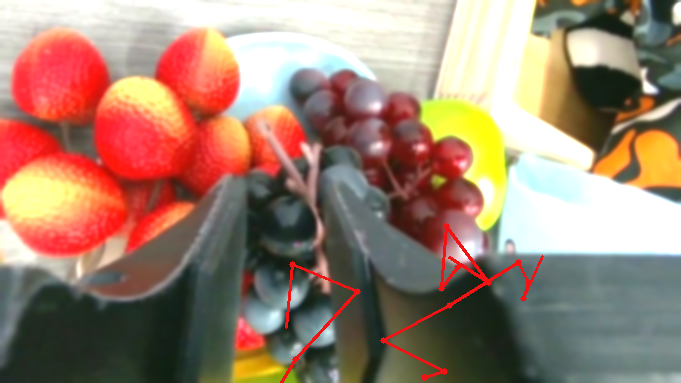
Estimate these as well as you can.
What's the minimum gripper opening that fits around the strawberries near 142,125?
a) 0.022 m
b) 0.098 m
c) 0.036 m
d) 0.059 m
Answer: c)
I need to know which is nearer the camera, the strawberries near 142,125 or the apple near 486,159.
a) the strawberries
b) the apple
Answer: a)
